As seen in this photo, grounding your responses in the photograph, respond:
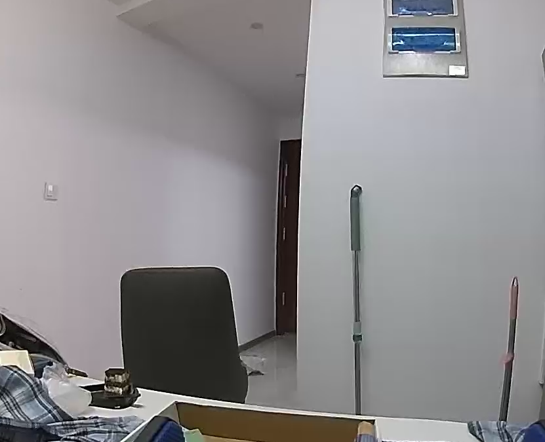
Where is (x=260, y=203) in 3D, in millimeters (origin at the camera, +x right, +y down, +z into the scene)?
(-125, -185, 4201)

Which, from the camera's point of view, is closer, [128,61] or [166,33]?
[128,61]

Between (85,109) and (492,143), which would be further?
(85,109)

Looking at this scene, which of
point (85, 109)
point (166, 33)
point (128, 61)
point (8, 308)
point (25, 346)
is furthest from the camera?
point (166, 33)

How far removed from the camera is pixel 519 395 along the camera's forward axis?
1152 millimetres

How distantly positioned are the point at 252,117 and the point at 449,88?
2852mm

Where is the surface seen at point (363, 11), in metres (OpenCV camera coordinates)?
(0.338, -0.926, 1.549)

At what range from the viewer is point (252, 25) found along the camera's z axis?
2.544 m

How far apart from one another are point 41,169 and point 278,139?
10.317 feet

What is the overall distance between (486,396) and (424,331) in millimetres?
346

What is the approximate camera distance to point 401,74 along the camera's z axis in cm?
146.1

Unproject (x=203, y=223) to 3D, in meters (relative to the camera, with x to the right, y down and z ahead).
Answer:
(-0.559, 0.009, 3.253)

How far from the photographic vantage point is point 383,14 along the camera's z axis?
4.955 ft

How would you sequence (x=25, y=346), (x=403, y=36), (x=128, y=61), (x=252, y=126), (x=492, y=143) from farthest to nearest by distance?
(x=252, y=126) > (x=128, y=61) > (x=403, y=36) > (x=492, y=143) > (x=25, y=346)

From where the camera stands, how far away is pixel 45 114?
6.008 feet

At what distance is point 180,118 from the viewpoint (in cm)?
295.4

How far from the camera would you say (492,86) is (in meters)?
1.308

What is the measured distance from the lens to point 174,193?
2908 millimetres

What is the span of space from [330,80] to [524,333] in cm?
123.3

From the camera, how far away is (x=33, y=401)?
39.4 centimetres

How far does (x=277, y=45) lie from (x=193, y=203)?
136.2 cm

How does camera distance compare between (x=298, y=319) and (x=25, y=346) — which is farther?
(x=298, y=319)

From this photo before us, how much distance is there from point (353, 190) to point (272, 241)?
2994mm
